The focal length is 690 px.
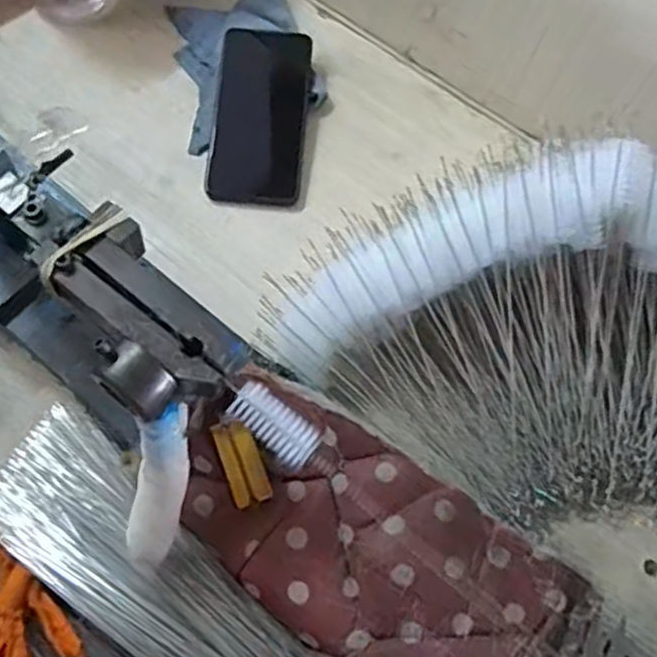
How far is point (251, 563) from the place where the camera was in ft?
1.305

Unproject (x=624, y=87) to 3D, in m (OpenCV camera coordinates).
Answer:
(0.214, -0.178, 0.524)

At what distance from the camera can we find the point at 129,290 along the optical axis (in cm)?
33.9

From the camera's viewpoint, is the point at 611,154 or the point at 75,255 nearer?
the point at 75,255

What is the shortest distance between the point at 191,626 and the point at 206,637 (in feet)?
0.036

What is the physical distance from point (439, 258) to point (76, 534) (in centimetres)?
28.7

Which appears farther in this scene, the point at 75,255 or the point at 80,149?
the point at 80,149

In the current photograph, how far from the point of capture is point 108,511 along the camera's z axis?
0.437 meters

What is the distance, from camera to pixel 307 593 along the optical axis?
1.294ft

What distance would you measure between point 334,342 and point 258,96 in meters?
0.235

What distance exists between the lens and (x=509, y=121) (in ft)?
1.970

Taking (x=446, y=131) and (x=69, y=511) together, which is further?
(x=446, y=131)

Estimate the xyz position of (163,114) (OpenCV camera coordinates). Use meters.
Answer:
(-0.143, -0.184, 0.573)

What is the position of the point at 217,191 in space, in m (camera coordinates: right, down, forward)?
(-0.092, -0.112, 0.553)

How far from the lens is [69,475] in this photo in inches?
17.61

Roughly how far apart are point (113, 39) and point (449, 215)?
369 millimetres

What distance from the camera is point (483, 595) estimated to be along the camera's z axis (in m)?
0.399

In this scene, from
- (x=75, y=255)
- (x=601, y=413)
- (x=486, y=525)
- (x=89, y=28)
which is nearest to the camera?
(x=75, y=255)

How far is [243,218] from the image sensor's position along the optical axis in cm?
55.3

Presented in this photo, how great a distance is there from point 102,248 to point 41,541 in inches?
7.98

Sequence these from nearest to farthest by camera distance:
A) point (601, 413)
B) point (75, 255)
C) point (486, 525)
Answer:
point (75, 255) → point (486, 525) → point (601, 413)

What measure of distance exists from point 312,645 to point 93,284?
235 mm

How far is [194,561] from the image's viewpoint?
1.367 ft
